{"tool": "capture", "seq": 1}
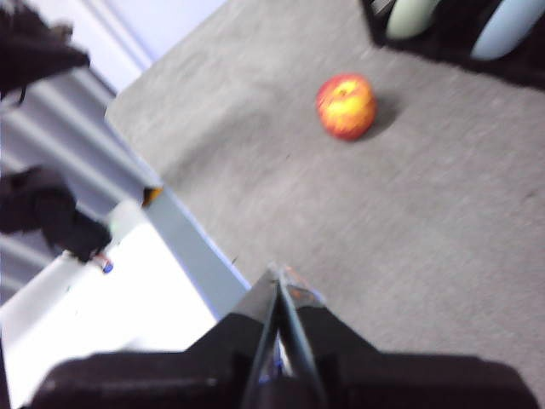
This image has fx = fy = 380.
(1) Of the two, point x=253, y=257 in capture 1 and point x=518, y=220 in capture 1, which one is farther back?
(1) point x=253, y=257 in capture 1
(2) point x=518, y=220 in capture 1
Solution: 1
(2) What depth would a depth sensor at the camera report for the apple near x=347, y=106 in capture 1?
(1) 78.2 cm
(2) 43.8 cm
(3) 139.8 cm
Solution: 2
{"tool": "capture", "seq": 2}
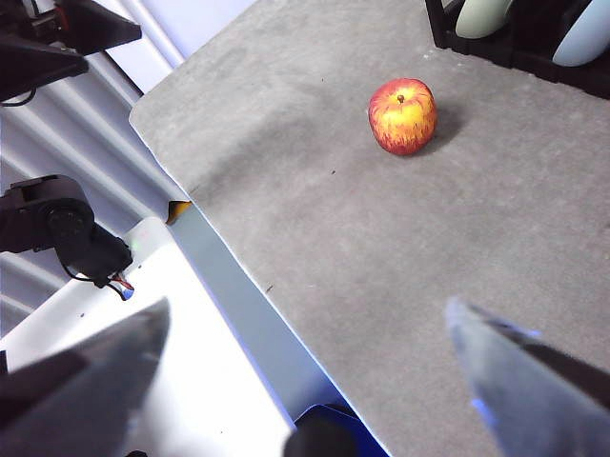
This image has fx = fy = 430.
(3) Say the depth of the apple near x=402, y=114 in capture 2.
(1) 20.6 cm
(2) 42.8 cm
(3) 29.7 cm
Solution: 2
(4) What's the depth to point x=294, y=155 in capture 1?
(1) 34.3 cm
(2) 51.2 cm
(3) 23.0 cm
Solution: 2
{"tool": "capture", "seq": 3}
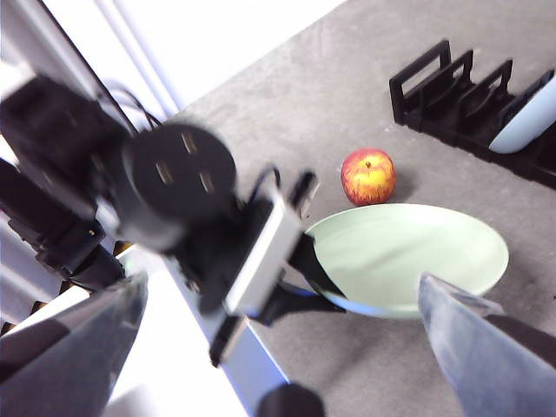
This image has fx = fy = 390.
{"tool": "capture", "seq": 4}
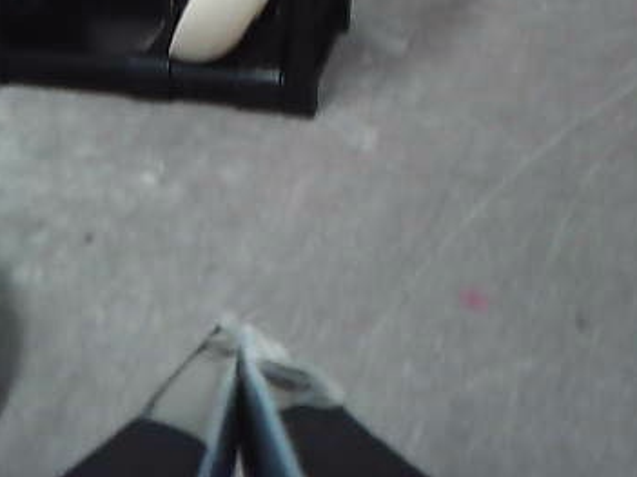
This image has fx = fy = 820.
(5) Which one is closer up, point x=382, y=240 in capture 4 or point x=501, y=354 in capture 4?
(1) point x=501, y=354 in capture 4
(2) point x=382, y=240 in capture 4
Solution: 1
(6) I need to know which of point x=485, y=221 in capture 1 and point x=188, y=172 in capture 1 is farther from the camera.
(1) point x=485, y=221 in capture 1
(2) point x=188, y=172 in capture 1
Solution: 2
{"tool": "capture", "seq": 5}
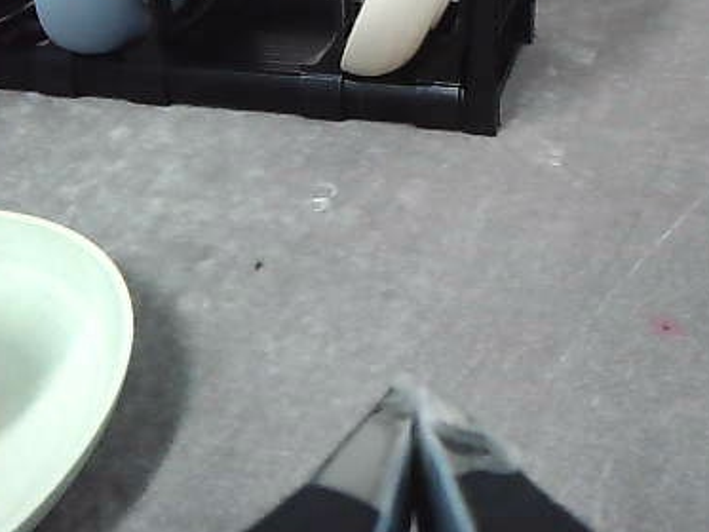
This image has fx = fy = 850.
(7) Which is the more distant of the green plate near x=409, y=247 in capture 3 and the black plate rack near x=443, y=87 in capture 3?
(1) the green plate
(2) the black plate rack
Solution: 2
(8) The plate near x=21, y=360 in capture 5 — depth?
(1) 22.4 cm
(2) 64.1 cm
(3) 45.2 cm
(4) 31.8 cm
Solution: 4
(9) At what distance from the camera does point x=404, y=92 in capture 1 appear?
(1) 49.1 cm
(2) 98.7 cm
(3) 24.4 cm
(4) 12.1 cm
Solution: 1
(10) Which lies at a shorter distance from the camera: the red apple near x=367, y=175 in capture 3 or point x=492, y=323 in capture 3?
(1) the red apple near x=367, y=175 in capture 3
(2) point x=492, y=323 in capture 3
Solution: 2
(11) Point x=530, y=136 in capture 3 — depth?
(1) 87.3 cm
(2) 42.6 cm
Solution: 2
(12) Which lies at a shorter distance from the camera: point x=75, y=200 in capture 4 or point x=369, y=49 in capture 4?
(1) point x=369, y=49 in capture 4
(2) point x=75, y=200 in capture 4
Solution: 2
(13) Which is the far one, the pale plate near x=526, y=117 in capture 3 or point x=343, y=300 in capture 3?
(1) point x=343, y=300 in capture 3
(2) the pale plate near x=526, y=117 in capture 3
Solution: 2
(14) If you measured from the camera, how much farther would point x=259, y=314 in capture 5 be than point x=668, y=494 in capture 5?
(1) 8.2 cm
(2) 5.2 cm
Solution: 1
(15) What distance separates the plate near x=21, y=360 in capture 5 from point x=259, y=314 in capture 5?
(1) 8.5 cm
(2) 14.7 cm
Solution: 1
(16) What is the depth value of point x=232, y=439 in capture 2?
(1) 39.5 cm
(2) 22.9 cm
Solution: 1
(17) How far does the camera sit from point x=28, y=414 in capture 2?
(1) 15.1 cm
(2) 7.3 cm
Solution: 2
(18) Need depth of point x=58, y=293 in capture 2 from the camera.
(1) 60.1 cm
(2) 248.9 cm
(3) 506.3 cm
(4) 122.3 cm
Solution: 1
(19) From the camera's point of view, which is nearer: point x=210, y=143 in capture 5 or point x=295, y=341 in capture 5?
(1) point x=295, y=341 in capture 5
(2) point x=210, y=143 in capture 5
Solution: 1
